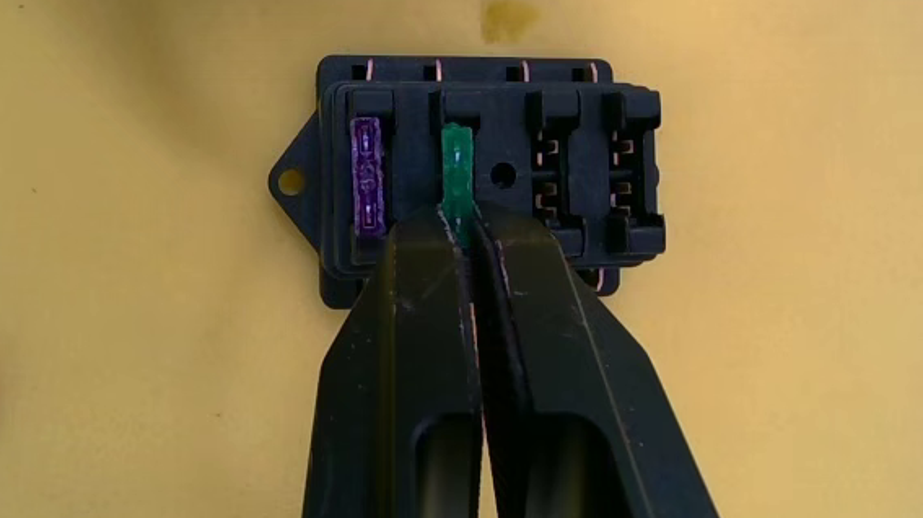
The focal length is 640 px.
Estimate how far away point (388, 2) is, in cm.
14.2
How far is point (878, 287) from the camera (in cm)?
15.9
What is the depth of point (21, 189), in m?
0.124
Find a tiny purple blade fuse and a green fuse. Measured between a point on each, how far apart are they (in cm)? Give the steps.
Tiny purple blade fuse: pixel (367, 149), depth ≈ 11.6 cm
Green fuse: pixel (458, 142), depth ≈ 11.2 cm
Difference across the image ≈ 1.6 cm
Depth difference = 11.6 - 11.2 = 0.4 cm
Straight-line distance = √(difference across the image² + depth difference²) = √(1.6² + 0.4²) = 1.6 cm
